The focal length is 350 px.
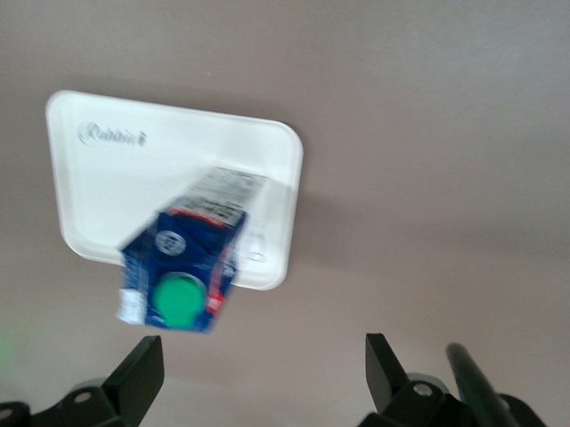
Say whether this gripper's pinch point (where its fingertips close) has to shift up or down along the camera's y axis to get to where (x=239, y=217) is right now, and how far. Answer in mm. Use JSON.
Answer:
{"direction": "up", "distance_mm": 58}

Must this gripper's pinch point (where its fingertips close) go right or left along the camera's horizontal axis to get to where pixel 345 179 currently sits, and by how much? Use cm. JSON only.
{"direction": "right", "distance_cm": 7.8}

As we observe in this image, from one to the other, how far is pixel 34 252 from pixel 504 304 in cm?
64.9

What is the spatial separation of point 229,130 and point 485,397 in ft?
1.154

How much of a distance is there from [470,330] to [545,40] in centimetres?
34.4

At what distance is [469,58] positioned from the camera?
1.116 feet

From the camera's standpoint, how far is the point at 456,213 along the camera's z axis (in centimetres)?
39.8

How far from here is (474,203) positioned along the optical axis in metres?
0.392

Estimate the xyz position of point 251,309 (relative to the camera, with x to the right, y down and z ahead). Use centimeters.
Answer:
(-5.0, 13.3, 48.5)

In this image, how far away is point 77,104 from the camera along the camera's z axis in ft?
1.328

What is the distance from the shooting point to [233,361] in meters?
0.525

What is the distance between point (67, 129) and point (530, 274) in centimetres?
59.0

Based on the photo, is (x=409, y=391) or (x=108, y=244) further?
(x=108, y=244)

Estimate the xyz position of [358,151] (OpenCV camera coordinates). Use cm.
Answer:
(8.0, -7.1, 38.7)

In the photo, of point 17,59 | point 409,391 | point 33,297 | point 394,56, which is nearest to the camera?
point 409,391

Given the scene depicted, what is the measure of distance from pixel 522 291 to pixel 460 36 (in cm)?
30.9

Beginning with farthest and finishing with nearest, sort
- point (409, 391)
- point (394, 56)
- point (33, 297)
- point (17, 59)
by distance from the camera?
point (33, 297) > point (17, 59) > point (394, 56) > point (409, 391)

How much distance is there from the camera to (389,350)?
0.129m

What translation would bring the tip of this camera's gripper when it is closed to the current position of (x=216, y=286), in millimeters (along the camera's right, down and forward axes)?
(-43, -5, 100)

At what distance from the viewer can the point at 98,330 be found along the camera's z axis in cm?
53.7

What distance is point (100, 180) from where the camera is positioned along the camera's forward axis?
43.7cm

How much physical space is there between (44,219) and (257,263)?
0.998ft

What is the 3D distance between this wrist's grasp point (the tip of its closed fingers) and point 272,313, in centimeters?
32.8

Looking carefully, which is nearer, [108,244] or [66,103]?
[66,103]

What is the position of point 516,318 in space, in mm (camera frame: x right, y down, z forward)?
(293, 134, 438)

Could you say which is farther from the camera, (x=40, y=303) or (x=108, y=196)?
(x=40, y=303)

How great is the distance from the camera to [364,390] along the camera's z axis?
513 millimetres
